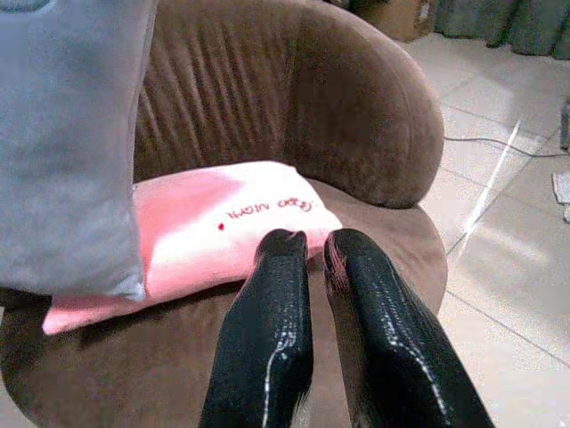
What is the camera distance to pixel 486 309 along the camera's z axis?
3.097ft

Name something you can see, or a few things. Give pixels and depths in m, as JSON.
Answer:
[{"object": "pink pillow", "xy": [223, 223], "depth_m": 0.490}]

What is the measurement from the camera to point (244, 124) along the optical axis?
757mm

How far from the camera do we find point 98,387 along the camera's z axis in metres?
0.468

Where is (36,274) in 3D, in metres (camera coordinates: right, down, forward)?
(-0.252, 0.066, 0.374)

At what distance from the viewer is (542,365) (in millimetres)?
836

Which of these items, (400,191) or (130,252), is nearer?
(130,252)

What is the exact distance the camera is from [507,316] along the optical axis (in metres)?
0.928

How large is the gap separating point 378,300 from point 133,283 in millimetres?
427

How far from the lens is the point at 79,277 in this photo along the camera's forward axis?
39.3cm

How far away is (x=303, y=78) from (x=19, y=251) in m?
0.558

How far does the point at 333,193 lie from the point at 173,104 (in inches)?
14.41

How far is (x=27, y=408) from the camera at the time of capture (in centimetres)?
47.6

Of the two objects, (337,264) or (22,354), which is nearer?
(337,264)

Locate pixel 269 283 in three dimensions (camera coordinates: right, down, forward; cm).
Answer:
(-0.2, 1.4, 6.8)

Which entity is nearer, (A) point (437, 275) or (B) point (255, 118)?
(A) point (437, 275)

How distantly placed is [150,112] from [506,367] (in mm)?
958

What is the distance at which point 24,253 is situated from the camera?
13.97 inches
